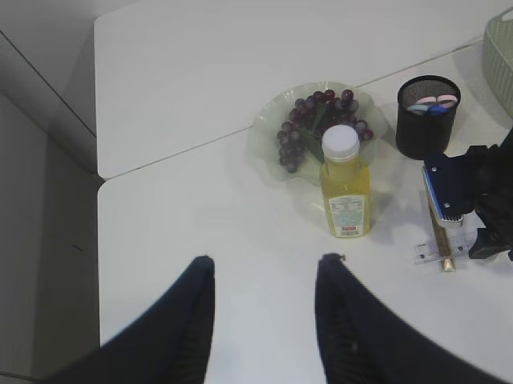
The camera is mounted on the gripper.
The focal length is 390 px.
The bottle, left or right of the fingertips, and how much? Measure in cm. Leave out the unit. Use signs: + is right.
10

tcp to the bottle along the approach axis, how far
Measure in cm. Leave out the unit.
33

